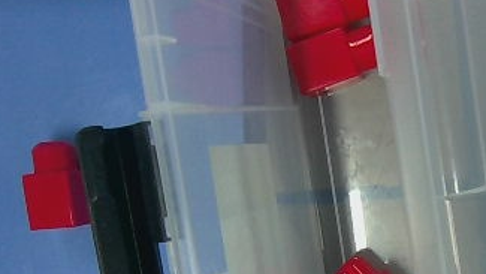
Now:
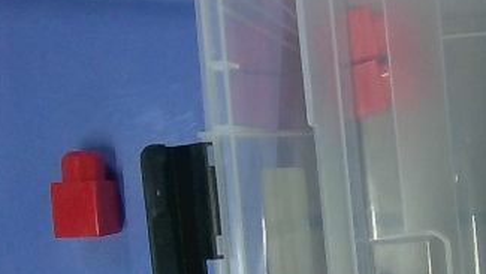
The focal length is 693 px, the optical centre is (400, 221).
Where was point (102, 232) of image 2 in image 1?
[77, 222]
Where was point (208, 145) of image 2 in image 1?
[148, 124]
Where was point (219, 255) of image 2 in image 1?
[168, 237]
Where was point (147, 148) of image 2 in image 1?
[82, 132]
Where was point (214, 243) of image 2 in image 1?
[163, 225]
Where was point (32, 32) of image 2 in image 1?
out of view
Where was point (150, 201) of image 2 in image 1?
[90, 185]
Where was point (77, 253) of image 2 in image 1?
[57, 245]
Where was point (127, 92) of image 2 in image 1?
[94, 78]
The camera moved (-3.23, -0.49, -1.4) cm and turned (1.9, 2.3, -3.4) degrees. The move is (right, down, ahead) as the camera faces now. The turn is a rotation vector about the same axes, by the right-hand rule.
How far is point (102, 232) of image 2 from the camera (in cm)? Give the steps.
Match in image 1: (77, 222)
Lens distortion: small
Corrected for the turn = (77, 222) rotated by (-1.9, -2.3, 3.4) degrees = (42, 225)
Parallax in x = 42 − 102 = -60 px
Pixels from centre = 42 − 400 = -358 px
Depth = (focal length × move right − pixels from centre × move ahead) ÷ parallax = (693 × (-3.23) − (-358) × (-1.4)) ÷ (-60) = (-2238.39 − 501.2) ÷ (-60) = -2739.59 ÷ (-60) = 45.7 cm
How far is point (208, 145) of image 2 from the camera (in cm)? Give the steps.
Match in image 1: (148, 124)
Lens distortion: small
Corrected for the turn = (148, 124) rotated by (-1.9, -2.3, 3.4) degrees = (123, 130)
Parallax in x = 123 − 208 = -85 px
Pixels from centre = 123 − 400 = -277 px
Depth = (focal length × move right − pixels from centre × move ahead) ÷ parallax = (693 × (-3.23) − (-277) × (-1.4)) ÷ (-85) = (-2238.39 − 387.8) ÷ (-85) = -2626.19 ÷ (-85) = 30.9 cm
